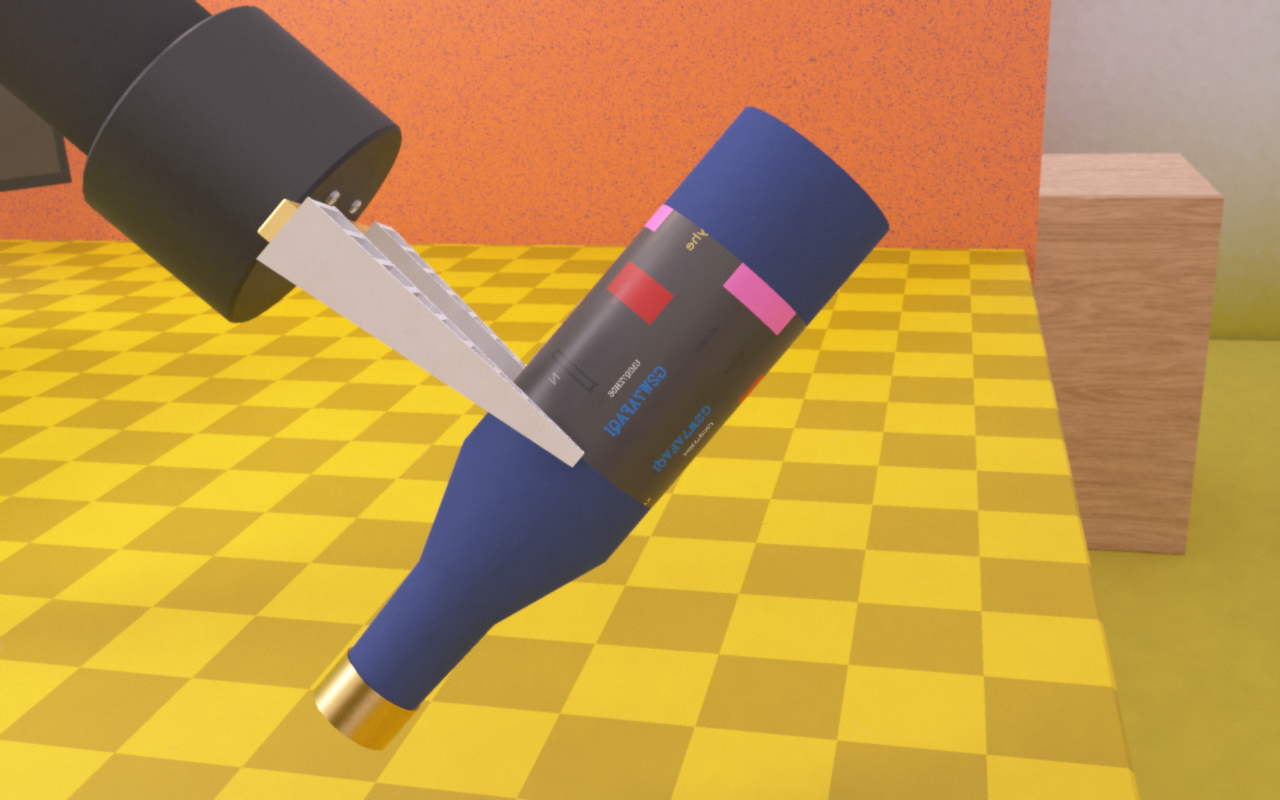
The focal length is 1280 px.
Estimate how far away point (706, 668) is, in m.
0.535
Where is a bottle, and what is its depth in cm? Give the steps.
Pixel: (617, 405)
Edge pixels: (338, 730), (828, 156)
Size in the image = √((828 - 338)² + (730 - 156)²) = 755 px
Real size ≈ 23.1 cm
Depth = focal length × real size / size in the image = 1280 × 23.1 / 755 = 39.2 cm
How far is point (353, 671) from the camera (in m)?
0.403
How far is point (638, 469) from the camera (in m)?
0.387
